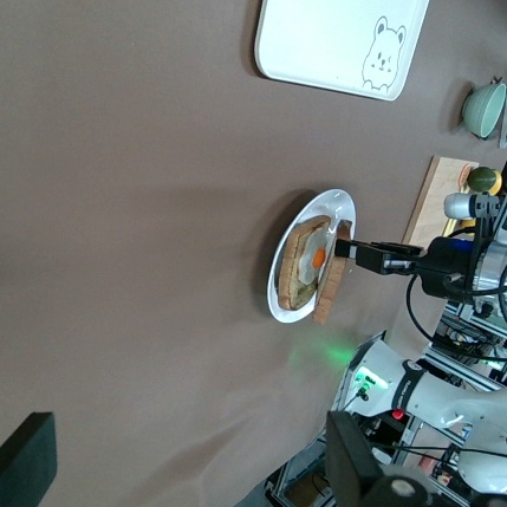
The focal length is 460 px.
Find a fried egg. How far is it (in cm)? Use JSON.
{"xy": [313, 259], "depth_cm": 68.8}
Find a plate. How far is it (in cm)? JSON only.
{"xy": [333, 203], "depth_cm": 69.7}
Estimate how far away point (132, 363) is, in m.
0.544
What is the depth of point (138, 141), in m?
0.430
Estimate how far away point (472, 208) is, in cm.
55.5
